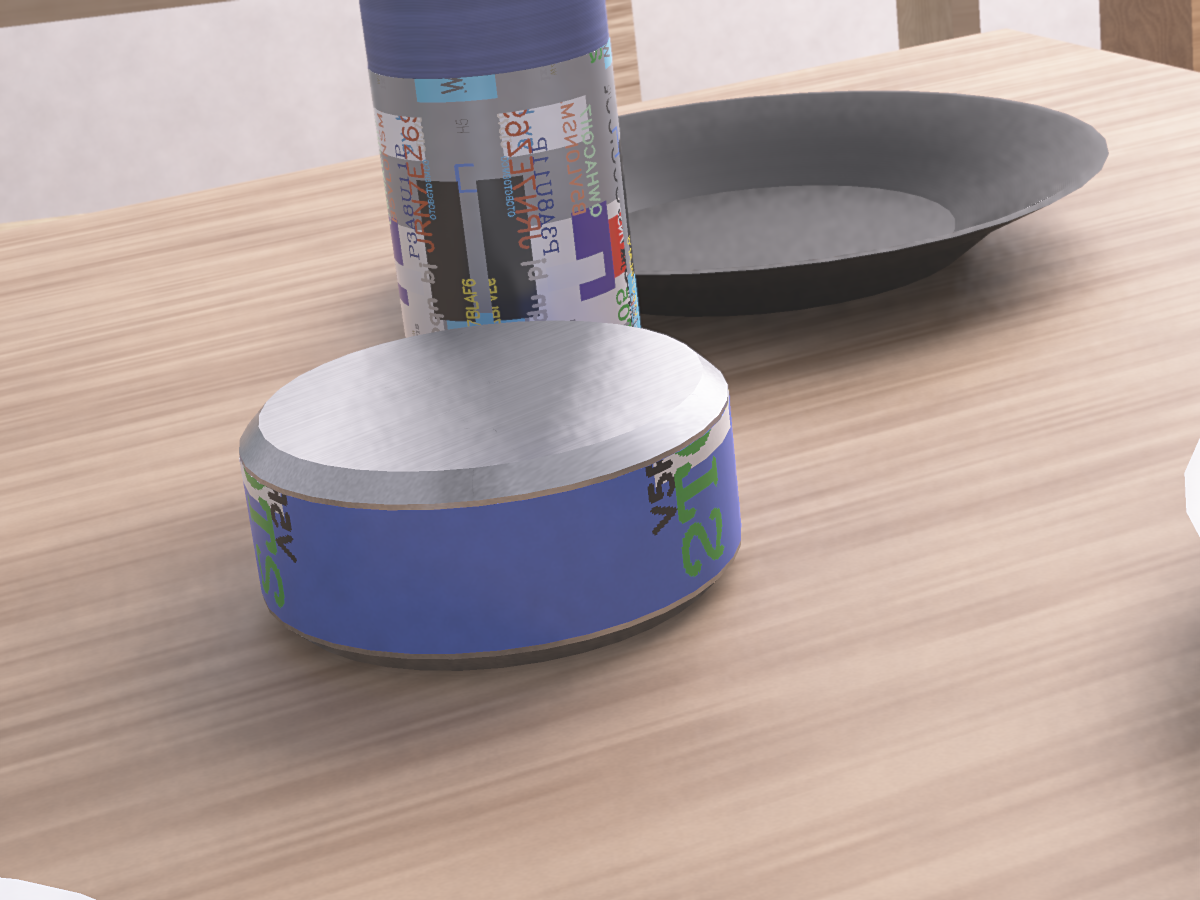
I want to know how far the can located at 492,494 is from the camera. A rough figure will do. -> ~390 mm
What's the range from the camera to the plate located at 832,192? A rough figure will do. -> ~649 mm
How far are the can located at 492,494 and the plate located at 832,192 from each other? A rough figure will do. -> ~280 mm
